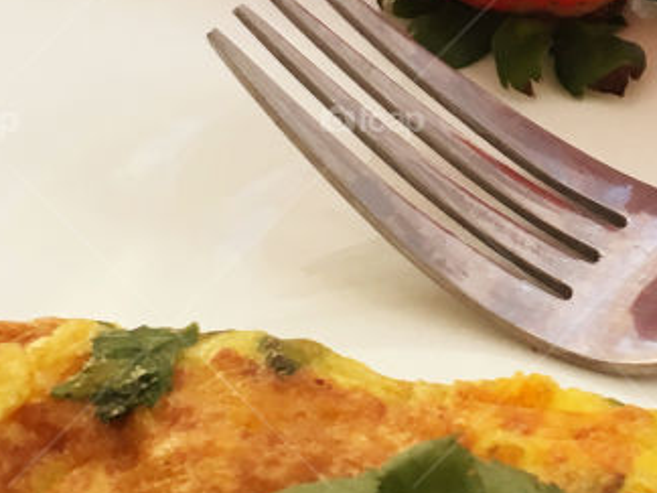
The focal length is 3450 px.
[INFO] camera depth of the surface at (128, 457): 27 cm
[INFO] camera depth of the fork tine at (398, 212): 32 cm
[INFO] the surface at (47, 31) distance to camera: 34 cm
